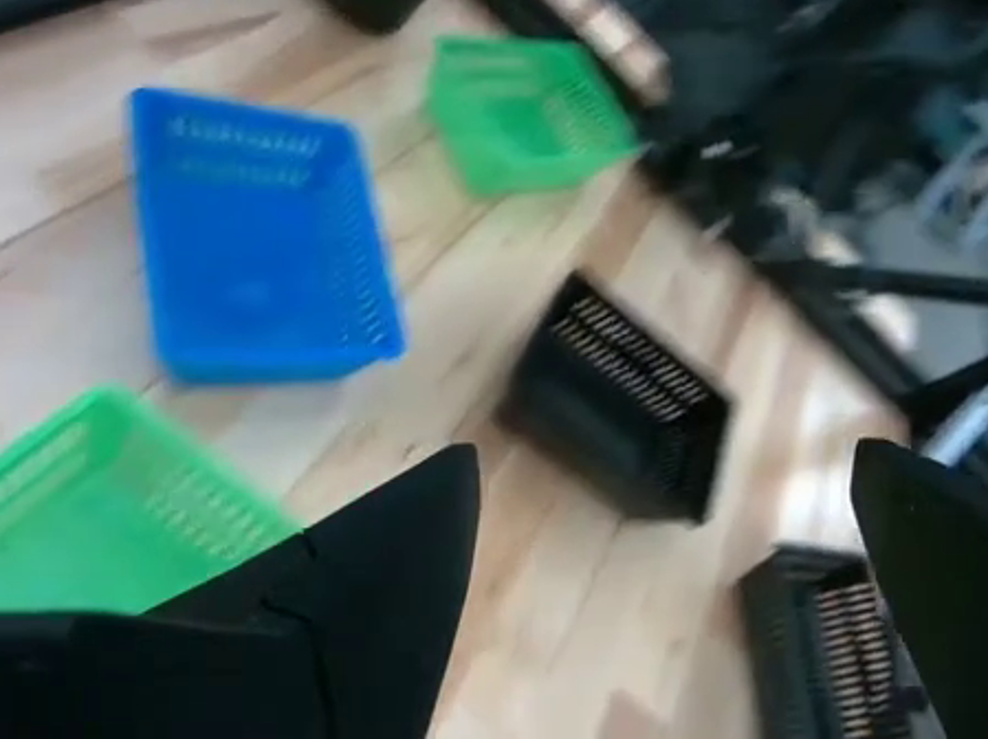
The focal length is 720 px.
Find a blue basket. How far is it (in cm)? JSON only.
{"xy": [273, 300], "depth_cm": 40.6}
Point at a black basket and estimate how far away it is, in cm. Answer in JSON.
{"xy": [610, 405], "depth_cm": 52.8}
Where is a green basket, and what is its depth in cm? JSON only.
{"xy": [522, 104], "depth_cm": 63.7}
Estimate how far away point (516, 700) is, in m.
0.387
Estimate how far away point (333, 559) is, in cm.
6.8
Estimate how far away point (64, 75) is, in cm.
39.1
